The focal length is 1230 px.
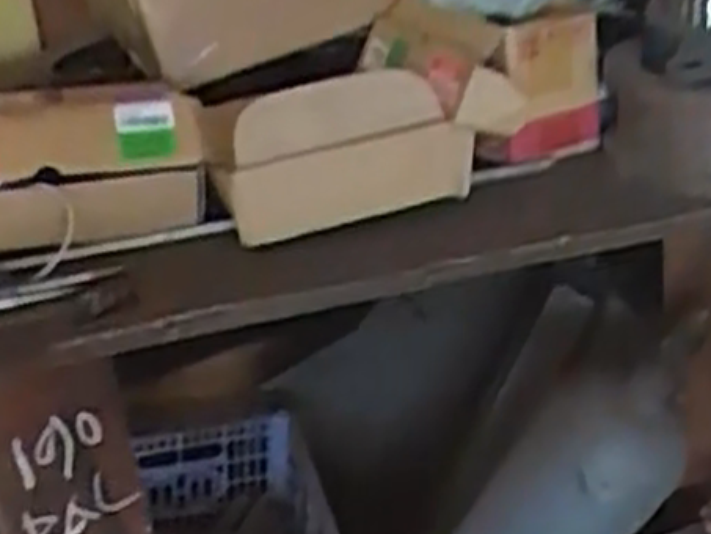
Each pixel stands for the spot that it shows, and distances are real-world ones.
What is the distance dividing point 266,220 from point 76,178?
0.533 feet

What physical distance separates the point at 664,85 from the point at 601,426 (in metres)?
0.328

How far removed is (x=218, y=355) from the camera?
68.08 inches

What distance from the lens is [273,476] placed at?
66.87 inches

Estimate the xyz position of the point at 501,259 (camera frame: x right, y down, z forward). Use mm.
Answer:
(119, -6, 995)

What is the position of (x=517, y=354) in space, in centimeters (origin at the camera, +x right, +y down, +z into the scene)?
(20.0, 10.8, 151.2)

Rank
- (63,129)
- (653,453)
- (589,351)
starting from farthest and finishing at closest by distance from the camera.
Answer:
(589,351), (653,453), (63,129)

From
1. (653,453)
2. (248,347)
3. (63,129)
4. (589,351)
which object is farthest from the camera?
(248,347)

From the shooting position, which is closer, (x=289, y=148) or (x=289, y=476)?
(x=289, y=148)

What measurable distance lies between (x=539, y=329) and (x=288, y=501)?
46.8cm

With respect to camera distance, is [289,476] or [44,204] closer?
[44,204]

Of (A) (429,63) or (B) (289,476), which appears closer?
(A) (429,63)

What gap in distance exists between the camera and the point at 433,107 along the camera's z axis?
3.567ft

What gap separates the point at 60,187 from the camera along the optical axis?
105.2cm

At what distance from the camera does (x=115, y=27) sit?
4.686 ft

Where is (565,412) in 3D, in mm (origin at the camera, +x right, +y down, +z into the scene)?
(209, 144, 1214)

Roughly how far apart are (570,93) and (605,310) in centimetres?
26.1

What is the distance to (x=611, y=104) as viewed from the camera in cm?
125.1

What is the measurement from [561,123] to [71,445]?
1.889ft

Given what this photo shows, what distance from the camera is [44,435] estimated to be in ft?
3.326

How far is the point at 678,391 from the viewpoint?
1.116m

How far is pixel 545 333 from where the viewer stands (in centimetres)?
140.9

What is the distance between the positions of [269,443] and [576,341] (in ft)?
1.680
